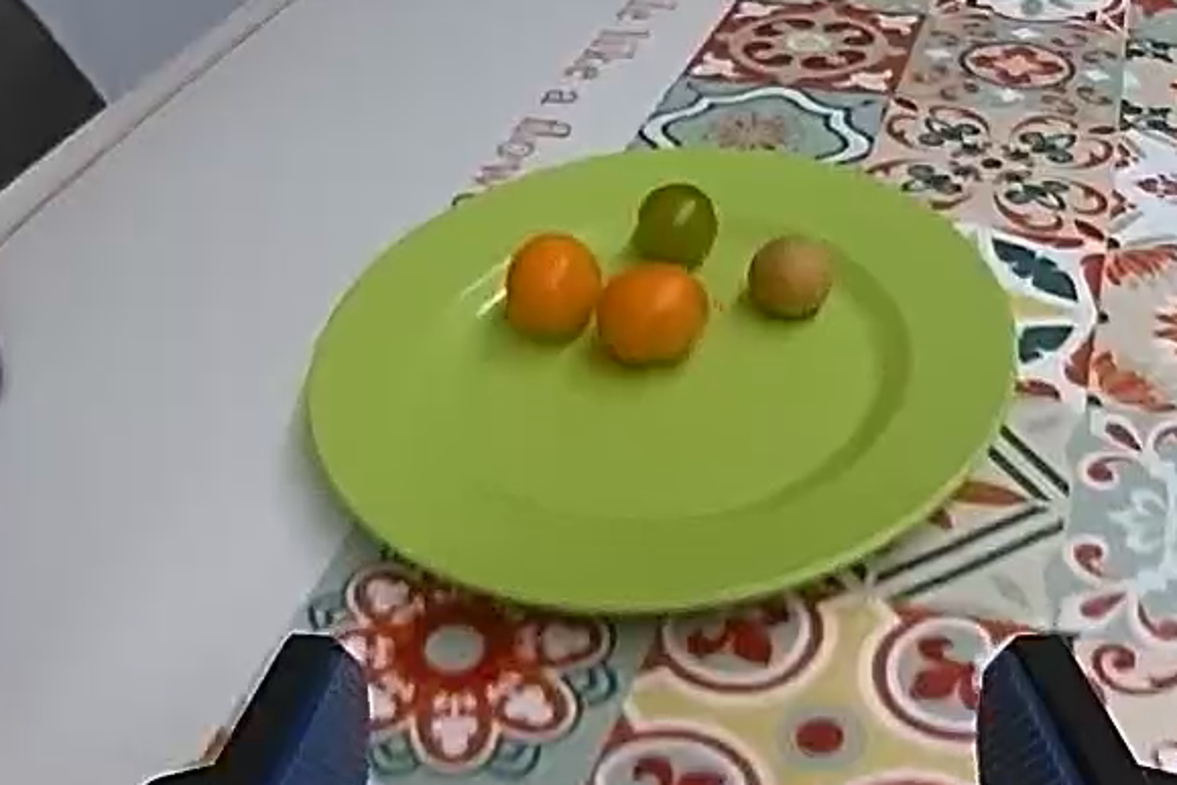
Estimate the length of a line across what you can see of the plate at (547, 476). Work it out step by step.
Actual size ~ 21.4 cm
Edge pixels: (307, 382), (1011, 382)
Apparent size = 1011 - 307 = 704 px
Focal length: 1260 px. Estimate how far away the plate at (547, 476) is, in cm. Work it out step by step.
Depth = focal length * actual size / apparent size = 1260 * 21.4 / 704 = 38.3 cm
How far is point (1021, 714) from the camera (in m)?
0.11
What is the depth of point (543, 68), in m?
0.59
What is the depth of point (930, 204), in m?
0.47
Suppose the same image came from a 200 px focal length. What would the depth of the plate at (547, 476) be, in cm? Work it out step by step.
Depth = focal length * actual size / apparent size = 200 * 21.4 / 704 = 6.1 cm
